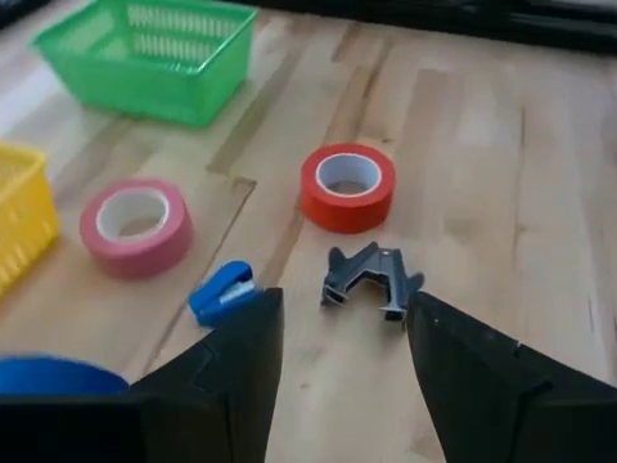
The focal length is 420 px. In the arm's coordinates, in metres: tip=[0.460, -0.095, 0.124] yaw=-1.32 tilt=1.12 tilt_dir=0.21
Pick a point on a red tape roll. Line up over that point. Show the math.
Red tape roll: at (348, 162)
Going straight down, the gripper lands at: (314, 444)
Gap right in the picture ≈ 0.023 m
Gap up in the picture ≈ 0.169 m
Picture right, in the arm's axes = (cos(yaw), sin(yaw)) = (cos(-1.32), sin(-1.32)) = (0.248, -0.969)
Picture up, in the arm's axes = (-sin(yaw), cos(yaw)) = (0.969, 0.248)
Move = gap right × picture right + gap up × picture up = 0.023 × (0.248, -0.969) + 0.169 × (0.969, 0.248) = (0.169, 0.020) m
Goal = tip + move = (0.460, -0.095) + (0.169, 0.020) = (0.629, -0.075) m
Distance to move = √(0.169² + 0.020²) = 0.170 m
Lined up before the move (within 0.02 m)? 0.170 ≥ 0.02, so no
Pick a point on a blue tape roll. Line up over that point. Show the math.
Blue tape roll: at (26, 374)
Going straight down, the gripper lands at: (314, 444)
Gap right in the picture ≈ -0.107 m
Gap up in the picture ≈ 0.005 m
Picture right, in the arm's axes = (cos(yaw), sin(yaw)) = (cos(-1.32), sin(-1.32)) = (0.248, -0.969)
Picture up, in the arm's axes = (-sin(yaw), cos(yaw)) = (0.969, 0.248)
Move = gap right × picture right + gap up × picture up = -0.107 × (0.248, -0.969) + 0.005 × (0.969, 0.248) = (-0.022, 0.105) m
Goal = tip + move = (0.460, -0.095) + (-0.022, 0.105) = (0.438, 0.010) m
Distance to move = √((-0.022)² + 0.105²) = 0.107 m
Lined up before the move (within 0.02 m)? 0.107 ≥ 0.02, so no
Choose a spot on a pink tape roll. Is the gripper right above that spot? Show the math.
Pink tape roll: at (138, 252)
Going straight down, the gripper lands at: (314, 444)
Gap right in the picture ≈ -0.098 m
Gap up in the picture ≈ 0.090 m
Picture right, in the arm's axes = (cos(yaw), sin(yaw)) = (cos(-1.32), sin(-1.32)) = (0.248, -0.969)
Picture up, in the arm's axes = (-sin(yaw), cos(yaw)) = (0.969, 0.248)
Move = gap right × picture right + gap up × picture up = -0.098 × (0.248, -0.969) + 0.090 × (0.969, 0.248) = (0.063, 0.117) m
Goal = tip + move = (0.460, -0.095) + (0.063, 0.117) = (0.523, 0.022) m
Distance to move = √(0.063² + 0.117²) = 0.133 m
Lined up (within 0.02 m)? 0.133 ≥ 0.02, so no
